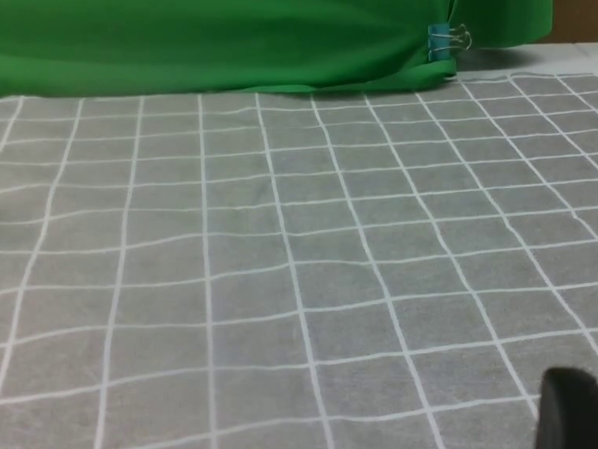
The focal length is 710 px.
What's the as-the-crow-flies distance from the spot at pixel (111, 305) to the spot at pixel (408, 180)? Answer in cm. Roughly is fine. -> They're about 21 centimetres apart.
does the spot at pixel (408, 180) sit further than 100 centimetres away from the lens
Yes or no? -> no
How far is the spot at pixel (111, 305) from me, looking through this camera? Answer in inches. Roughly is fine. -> That's 15 inches.
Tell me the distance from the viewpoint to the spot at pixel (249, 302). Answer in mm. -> That's 369 millimetres.
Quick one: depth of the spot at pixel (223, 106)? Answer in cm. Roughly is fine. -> Approximately 59 centimetres.
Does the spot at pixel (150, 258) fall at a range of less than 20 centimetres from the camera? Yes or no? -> no
